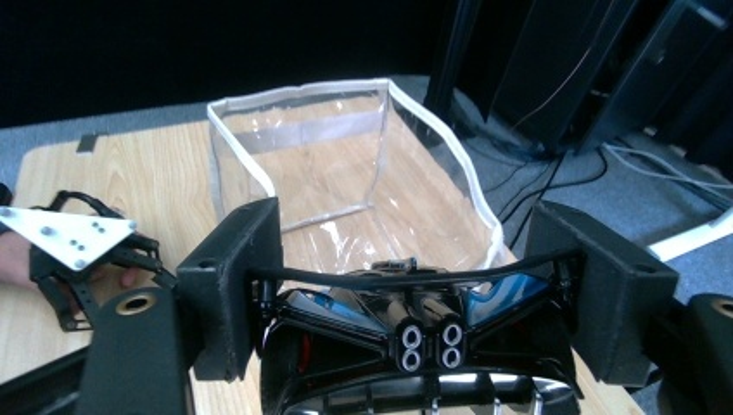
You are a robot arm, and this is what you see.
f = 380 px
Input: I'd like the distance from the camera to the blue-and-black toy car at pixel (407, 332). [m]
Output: 0.070 metres
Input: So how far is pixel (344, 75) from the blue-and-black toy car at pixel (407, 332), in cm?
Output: 168.2 centimetres
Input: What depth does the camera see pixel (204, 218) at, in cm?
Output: 50.6 centimetres
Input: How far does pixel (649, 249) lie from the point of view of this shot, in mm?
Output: 1351 millimetres
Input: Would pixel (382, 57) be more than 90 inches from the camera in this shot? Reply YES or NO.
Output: NO
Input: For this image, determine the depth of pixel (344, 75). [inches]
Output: 64.5 inches
